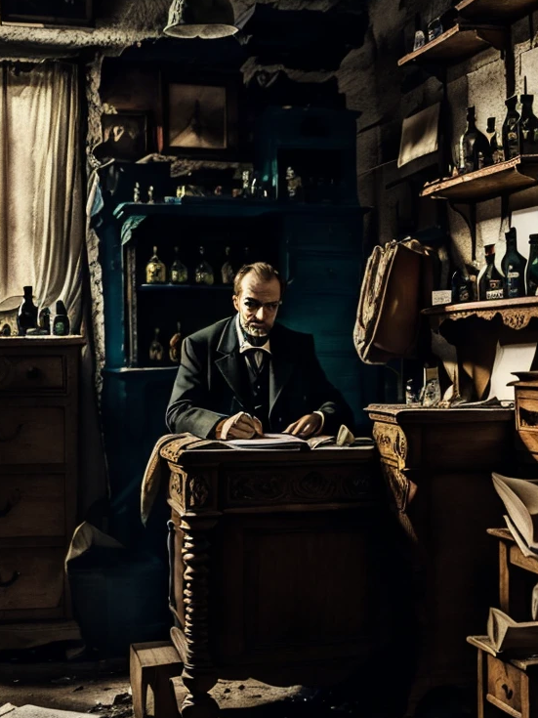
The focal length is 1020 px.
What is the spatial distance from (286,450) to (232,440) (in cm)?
27

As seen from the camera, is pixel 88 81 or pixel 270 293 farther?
pixel 88 81

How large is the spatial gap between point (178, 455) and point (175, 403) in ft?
2.72

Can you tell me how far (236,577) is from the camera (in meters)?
3.79

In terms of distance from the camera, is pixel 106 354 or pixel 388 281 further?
pixel 106 354

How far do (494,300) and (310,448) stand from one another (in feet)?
3.17

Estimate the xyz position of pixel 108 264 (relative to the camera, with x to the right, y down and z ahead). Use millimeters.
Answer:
(-928, -550, 5928)

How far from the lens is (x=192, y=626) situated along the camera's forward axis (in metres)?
3.73

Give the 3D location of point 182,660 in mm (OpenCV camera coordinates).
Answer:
(-328, 1141, 3895)

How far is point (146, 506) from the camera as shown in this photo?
172 inches

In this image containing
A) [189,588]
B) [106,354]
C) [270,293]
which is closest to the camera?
[189,588]

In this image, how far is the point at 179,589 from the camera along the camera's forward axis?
161 inches

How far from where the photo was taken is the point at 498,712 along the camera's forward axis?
10.8ft

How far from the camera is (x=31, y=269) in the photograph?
6050mm

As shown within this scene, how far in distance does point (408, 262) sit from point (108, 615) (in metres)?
2.26

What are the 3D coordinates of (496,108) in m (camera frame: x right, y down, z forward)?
(1.05, -1.15, 4.66)

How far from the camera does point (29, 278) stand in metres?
6.05

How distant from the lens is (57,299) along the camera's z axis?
605 centimetres

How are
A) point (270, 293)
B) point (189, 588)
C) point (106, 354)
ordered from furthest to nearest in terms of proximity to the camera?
point (106, 354)
point (270, 293)
point (189, 588)

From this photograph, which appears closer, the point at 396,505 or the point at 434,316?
the point at 396,505

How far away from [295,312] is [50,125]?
1841mm

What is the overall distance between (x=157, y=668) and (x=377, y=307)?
2015mm

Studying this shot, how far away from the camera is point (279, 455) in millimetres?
3844
